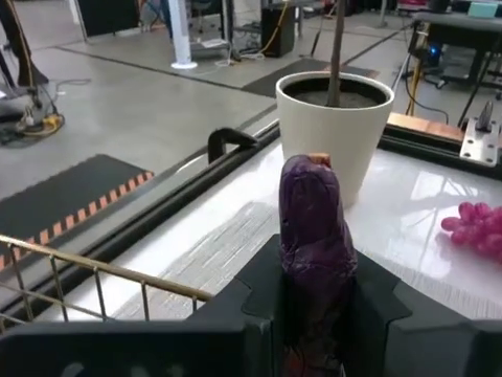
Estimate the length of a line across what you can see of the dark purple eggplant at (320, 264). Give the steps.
Actual size ≈ 1.8 cm
Edge pixels: (282, 266), (356, 264)
Size in the image = √((356 - 282)² + (266 - 264)²) = 74 px
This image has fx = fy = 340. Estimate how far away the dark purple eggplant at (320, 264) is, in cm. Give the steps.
Depth = focal length × actual size / size in the image = 340 × 1.8 / 74 = 8.3 cm
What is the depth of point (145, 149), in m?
2.20
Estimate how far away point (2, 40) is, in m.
2.72
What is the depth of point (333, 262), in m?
0.08
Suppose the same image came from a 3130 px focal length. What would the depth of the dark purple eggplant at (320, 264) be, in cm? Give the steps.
Depth = focal length × actual size / size in the image = 3130 × 1.8 / 74 = 76.1 cm
